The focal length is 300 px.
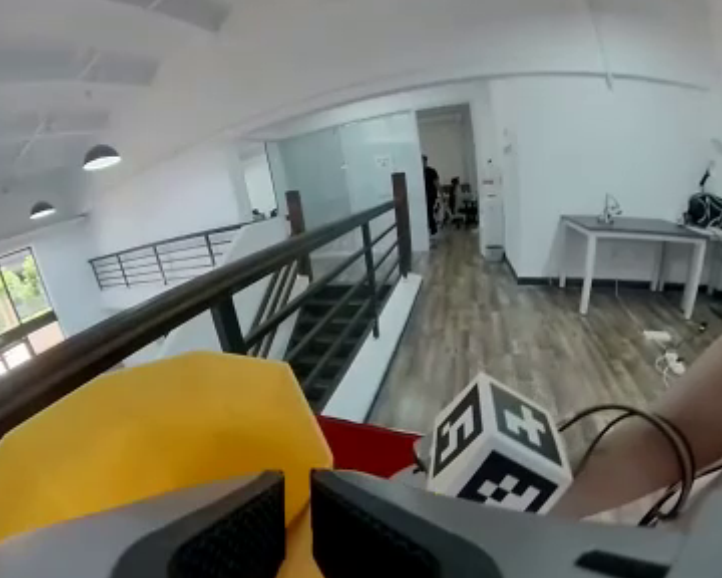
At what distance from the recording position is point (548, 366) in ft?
6.052

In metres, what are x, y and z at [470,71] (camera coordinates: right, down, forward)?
(1.166, -2.176, 2.767)

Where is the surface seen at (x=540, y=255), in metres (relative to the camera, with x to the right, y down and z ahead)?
(1.861, -0.366, 3.055)

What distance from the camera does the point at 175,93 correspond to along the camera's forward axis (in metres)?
3.180

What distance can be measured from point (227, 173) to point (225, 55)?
1.552 meters

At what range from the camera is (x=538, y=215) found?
2941 millimetres

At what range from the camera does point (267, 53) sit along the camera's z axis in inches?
114.60

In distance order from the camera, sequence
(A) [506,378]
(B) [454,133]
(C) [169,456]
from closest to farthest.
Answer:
(C) [169,456] < (A) [506,378] < (B) [454,133]

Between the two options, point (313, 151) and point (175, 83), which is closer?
point (175, 83)

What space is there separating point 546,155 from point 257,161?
157.75 inches

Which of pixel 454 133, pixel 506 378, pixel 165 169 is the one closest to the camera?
pixel 506 378

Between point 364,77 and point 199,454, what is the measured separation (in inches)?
146.98

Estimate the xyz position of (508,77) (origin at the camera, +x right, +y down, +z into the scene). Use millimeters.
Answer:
(1561, -2140, 2759)

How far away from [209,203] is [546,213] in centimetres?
423.3

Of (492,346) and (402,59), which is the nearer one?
(492,346)

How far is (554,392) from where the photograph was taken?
5.296 ft

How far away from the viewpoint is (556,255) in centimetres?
298.5

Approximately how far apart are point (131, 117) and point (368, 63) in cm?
338.7

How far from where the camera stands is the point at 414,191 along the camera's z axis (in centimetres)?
474.4

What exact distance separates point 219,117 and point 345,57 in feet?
5.721

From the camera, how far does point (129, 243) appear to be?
4553 mm

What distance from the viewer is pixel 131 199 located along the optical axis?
4.291 meters

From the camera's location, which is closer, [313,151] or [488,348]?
[488,348]
